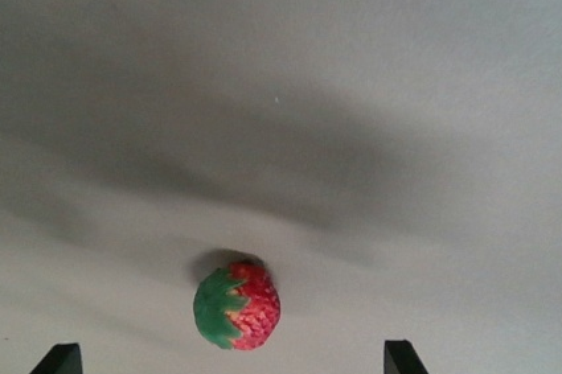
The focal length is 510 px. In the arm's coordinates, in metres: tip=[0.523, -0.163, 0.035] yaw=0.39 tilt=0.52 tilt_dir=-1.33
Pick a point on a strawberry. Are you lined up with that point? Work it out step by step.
Strawberry: at (236, 300)
Where the gripper would land: (247, 252)
Gap right in the image ≈ -0.002 m
Gap up in the image ≈ -0.009 m
Image right, in the arm's axes = (cos(yaw), sin(yaw)) = (cos(0.39), sin(0.39)) = (0.925, 0.380)
Image up, in the arm's axes = (-sin(yaw), cos(yaw)) = (-0.380, 0.925)
Move = gap right · image right + gap up · image up = -0.002 · (0.925, 0.380) + (-0.009) · (-0.380, 0.925) = (0.002, -0.009) m
New position = tip + move = (0.523, -0.163) + (0.002, -0.009) = (0.525, -0.172) m
Length of the move = √(0.002² + (-0.009)²) = 0.009 m
Lined up (within 0.02 m)? 0.009 < 0.02, so yes
